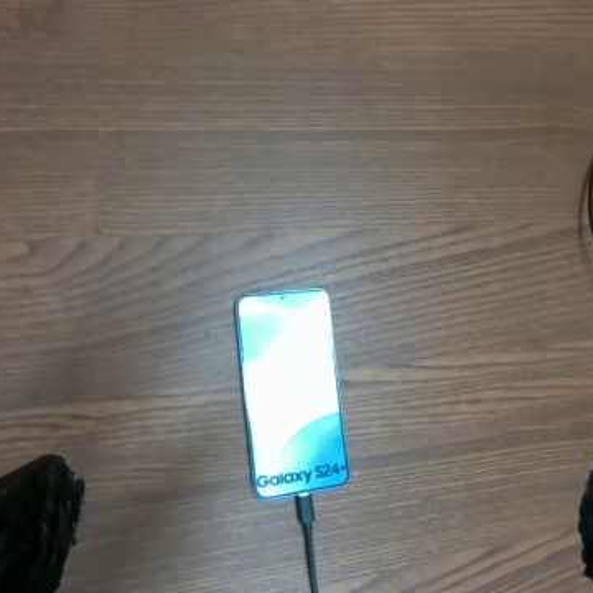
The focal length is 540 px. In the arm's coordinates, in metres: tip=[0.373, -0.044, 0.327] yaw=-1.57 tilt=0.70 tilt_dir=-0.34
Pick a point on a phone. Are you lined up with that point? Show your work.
Phone: at (287, 345)
Going straight down, the gripper lands at: (216, 421)
Error right in the picture ≈ 0.052 m
Error up in the picture ≈ 0.060 m
Picture right, in the arm's axes = (cos(yaw), sin(yaw)) = (cos(-1.57), sin(-1.57)) = (0.001, -1.000)
Picture up, in the arm's axes = (-sin(yaw), cos(yaw)) = (1.000, 0.001)
Move = error right × picture right + error up × picture up = 0.052 × (0.001, -1.000) + 0.060 × (1.000, 0.001) = (0.060, -0.052) m
Goal = tip + move = (0.373, -0.044) + (0.060, -0.052) = (0.433, -0.096) m
Length of the move = √(0.060² + (-0.052)²) = 0.079 m
Lined up (within 0.02 m)? 0.079 ≥ 0.02, so no
